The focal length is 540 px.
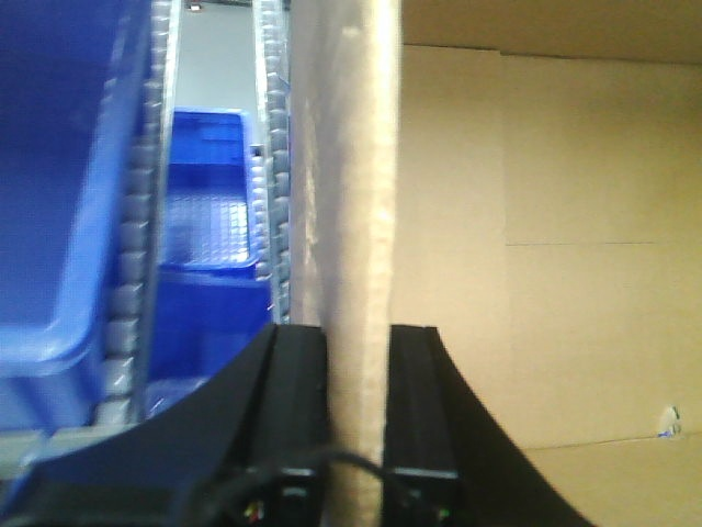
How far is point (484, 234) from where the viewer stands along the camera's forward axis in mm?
343

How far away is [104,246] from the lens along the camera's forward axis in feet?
1.10

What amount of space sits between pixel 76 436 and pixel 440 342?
1.190 feet

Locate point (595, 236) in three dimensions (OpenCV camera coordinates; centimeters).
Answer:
(17.0, -0.3, 36.3)

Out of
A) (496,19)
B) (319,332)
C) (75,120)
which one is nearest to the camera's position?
(319,332)

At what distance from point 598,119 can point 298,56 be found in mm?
260

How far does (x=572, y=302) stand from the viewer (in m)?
0.35

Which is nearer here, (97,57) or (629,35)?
(629,35)

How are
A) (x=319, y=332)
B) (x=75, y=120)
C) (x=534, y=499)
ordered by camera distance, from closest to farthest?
(x=534, y=499)
(x=319, y=332)
(x=75, y=120)

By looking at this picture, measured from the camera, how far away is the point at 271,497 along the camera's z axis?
0.246 ft

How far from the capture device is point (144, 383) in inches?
17.16

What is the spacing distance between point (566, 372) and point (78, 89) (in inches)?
22.23

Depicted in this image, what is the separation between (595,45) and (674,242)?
143mm

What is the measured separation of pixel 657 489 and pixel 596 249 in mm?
145

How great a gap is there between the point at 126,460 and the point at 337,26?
85 mm

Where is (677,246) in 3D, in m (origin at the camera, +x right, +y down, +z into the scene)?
(0.231, 0.004, 0.373)

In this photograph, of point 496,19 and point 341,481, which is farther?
point 496,19

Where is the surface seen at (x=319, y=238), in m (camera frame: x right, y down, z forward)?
(-0.004, 0.000, 0.123)

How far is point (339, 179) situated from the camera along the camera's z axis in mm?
100

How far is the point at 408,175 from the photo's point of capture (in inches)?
13.19

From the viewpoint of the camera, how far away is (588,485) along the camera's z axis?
0.31m

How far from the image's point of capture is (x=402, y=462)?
0.08m

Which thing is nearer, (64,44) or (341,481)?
(341,481)
